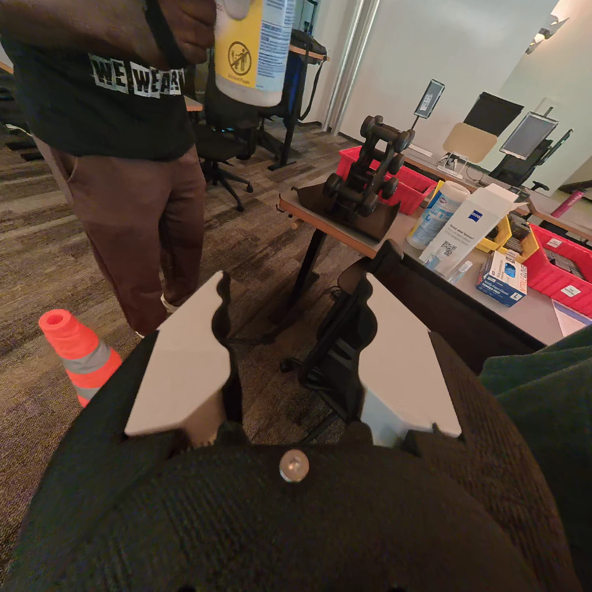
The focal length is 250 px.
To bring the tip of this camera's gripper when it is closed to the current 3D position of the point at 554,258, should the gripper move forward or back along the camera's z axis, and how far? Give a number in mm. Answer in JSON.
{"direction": "forward", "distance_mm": 904}

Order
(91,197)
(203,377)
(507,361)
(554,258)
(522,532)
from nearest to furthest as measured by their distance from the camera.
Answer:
(522,532) < (203,377) < (507,361) < (91,197) < (554,258)

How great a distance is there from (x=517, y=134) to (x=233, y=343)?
304.9 centimetres

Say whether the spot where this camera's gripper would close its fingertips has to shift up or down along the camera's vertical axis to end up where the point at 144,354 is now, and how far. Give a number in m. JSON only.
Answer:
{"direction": "down", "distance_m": 0.033}

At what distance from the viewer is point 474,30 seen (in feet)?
11.494

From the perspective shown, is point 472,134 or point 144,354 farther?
point 472,134

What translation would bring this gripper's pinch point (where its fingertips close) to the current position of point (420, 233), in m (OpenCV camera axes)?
(0.427, -0.199, 0.700)

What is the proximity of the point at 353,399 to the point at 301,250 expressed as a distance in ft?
6.549

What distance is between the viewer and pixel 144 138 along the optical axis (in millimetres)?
576

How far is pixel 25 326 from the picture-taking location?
1.098m

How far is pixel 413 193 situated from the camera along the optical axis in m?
1.012

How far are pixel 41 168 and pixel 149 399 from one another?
2766mm

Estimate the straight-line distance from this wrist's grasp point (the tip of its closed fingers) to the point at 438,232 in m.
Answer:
0.780

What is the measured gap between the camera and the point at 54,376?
1.003 m

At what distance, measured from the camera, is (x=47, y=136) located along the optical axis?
1.651 ft

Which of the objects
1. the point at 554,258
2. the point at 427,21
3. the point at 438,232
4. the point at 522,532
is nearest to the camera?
the point at 522,532

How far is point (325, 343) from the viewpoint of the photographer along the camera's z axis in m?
0.727

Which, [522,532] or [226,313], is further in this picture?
[226,313]

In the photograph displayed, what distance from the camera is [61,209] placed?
163.7 centimetres

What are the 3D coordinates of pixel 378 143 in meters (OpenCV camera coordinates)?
(1.598, -2.948, 4.813)

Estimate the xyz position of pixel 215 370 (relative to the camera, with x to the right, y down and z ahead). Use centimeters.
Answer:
(-2.4, 2.2, 7.5)

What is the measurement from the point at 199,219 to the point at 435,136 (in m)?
5.021

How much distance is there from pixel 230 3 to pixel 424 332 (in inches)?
13.34

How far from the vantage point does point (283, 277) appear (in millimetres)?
1749

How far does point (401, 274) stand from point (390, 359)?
33.6 centimetres

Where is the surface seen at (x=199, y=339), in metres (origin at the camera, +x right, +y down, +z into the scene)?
(-0.033, 0.015, 0.086)

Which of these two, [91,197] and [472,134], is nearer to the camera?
[91,197]
